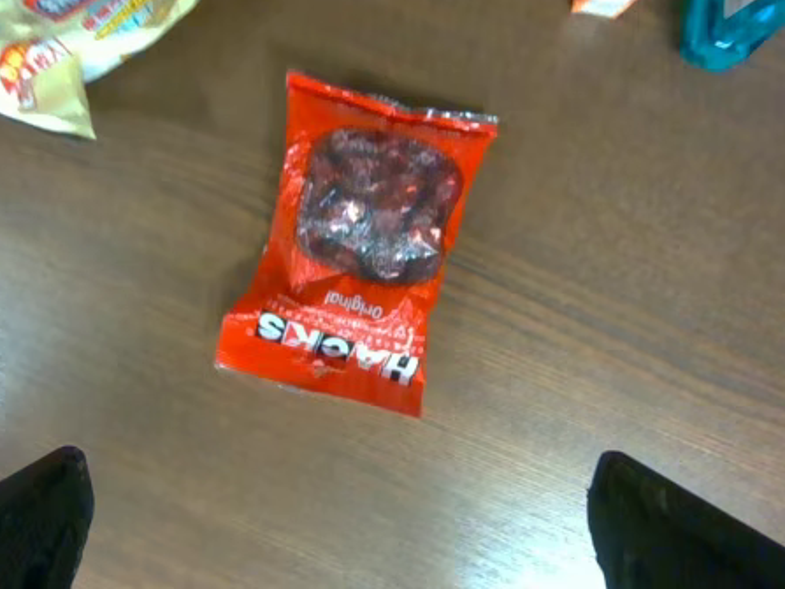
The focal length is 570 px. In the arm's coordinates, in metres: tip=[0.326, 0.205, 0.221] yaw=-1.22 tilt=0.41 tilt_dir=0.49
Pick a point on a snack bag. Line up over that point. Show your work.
Snack bag: at (325, 331)
Where the gripper would land: (362, 328)
Offset right in the picture ≈ -0.020 m
Offset up in the picture ≈ -0.001 m
Picture right, in the arm's axes = (cos(yaw), sin(yaw)) = (cos(-1.22), sin(-1.22)) = (0.344, -0.939)
Picture up, in the arm's axes = (-sin(yaw), cos(yaw)) = (0.939, 0.344)
Move = offset right * picture right + offset up * picture up = -0.020 * (0.344, -0.939) + (-0.001) * (0.939, 0.344) = (-0.008, 0.018) m
Goal = tip + move = (0.326, 0.205) + (-0.008, 0.018) = (0.318, 0.223) m
Length of the move = sqrt((-0.008)^2 + 0.018^2) = 0.01970 m
Lined up before the move (within 0.02 m)? 0.01970 < 0.02, so yes
